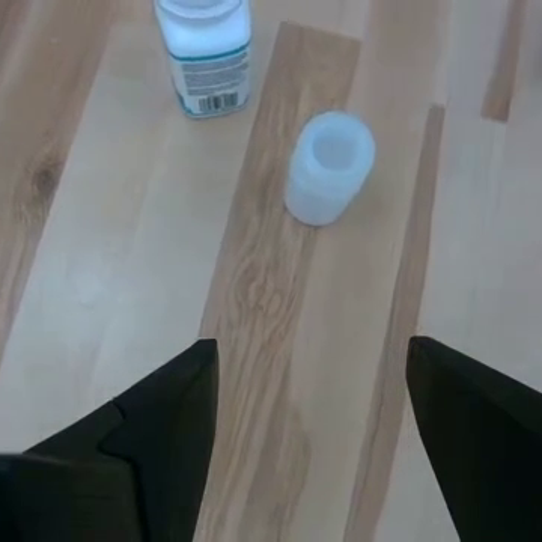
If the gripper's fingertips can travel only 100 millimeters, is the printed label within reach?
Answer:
No
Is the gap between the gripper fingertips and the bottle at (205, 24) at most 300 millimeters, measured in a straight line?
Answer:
Yes
